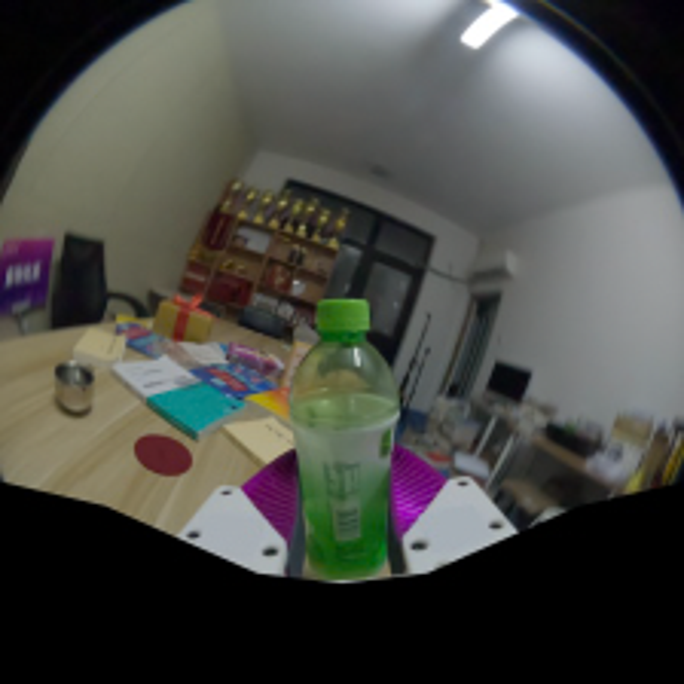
ok so pixel (x=279, y=212) and pixel (x=340, y=325), which one is further away from the camera in this shot
pixel (x=279, y=212)
Which is closest to the camera between pixel (x=532, y=319) and pixel (x=209, y=331)?
pixel (x=209, y=331)
Pixel (x=392, y=316) closer than pixel (x=187, y=178)? (Y/N)
N
